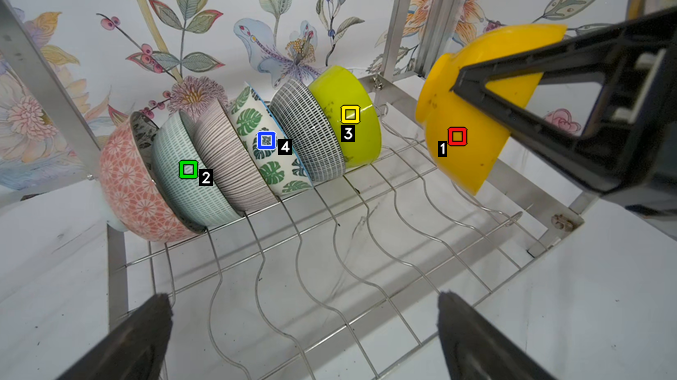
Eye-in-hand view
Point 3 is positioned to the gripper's right.
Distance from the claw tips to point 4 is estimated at 15.7 cm.
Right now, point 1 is 13.9 cm from the gripper tips.
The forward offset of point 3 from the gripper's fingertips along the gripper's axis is 19.1 cm.
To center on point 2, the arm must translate left.
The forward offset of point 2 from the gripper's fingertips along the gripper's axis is 12.6 cm.
